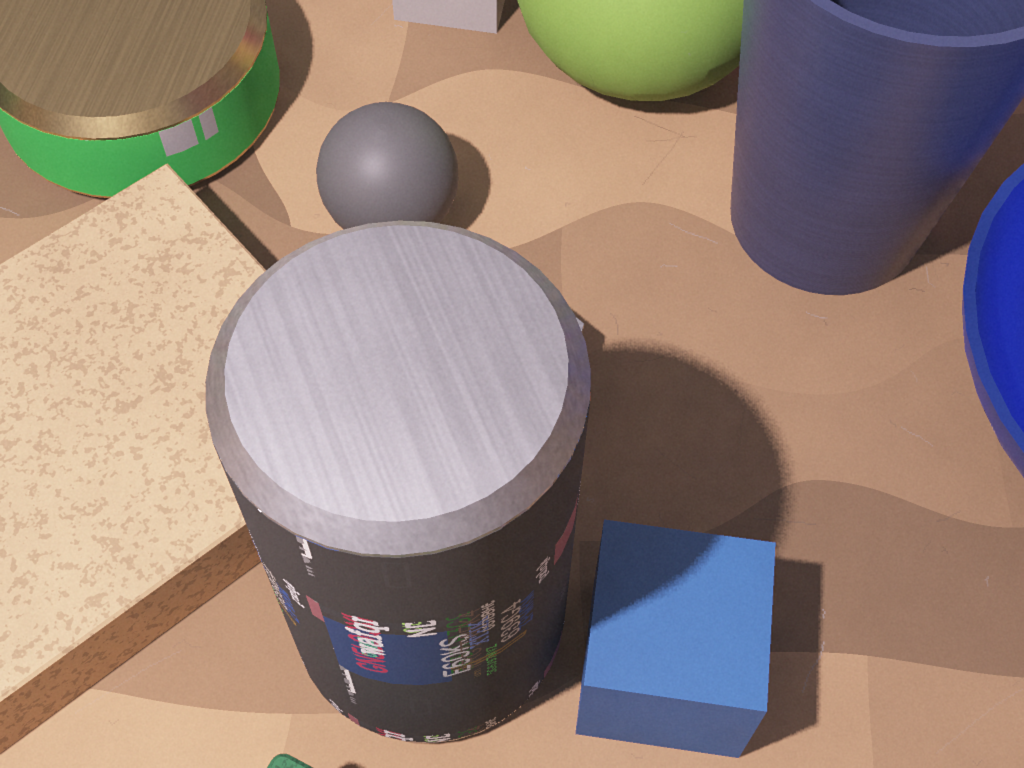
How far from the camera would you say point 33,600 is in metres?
0.307

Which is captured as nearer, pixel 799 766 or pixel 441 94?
pixel 799 766

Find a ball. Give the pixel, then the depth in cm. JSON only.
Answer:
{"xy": [387, 167], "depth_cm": 35.5}

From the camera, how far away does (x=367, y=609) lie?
0.235 metres

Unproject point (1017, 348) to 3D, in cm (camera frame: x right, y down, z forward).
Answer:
(13.6, -1.0, 35.8)

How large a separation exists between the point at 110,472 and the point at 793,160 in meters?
0.184

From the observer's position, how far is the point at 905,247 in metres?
0.361

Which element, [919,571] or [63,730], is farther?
[919,571]

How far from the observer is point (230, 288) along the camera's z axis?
0.350m

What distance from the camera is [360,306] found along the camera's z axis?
23.1cm

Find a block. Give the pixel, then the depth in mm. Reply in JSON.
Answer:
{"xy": [677, 639], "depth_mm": 288}

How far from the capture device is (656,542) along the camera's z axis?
29.9cm

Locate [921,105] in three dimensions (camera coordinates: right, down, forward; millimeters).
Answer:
(91, -62, 296)

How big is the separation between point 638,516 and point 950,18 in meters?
0.155

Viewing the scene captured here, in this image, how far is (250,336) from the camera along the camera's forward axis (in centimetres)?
22.8

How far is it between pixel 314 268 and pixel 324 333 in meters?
0.014

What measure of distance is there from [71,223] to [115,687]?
0.125 metres

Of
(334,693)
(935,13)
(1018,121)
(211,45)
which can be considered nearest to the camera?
(334,693)

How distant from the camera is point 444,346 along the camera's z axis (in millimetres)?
227
